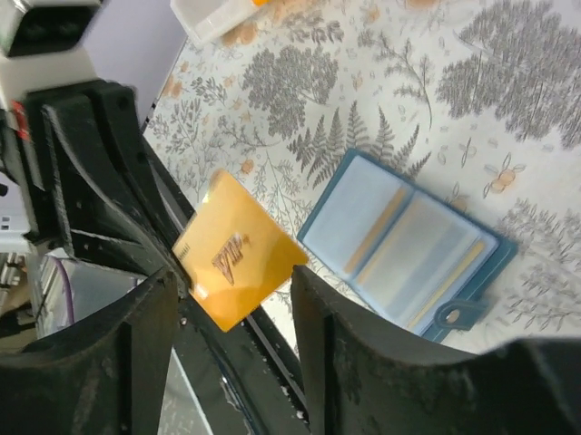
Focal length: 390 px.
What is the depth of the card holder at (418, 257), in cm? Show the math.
Actual size ≈ 15.4 cm
Opposite edges: (317, 202), (480, 298)
Size in pixels = √((480 - 317)² + (298 - 202)²) = 189 px
Depth = focal length × actual size / size in pixels = 390 × 15.4 / 189 = 31.8 cm
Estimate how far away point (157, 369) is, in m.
0.107
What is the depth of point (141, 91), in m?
0.735
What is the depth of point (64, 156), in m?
0.211
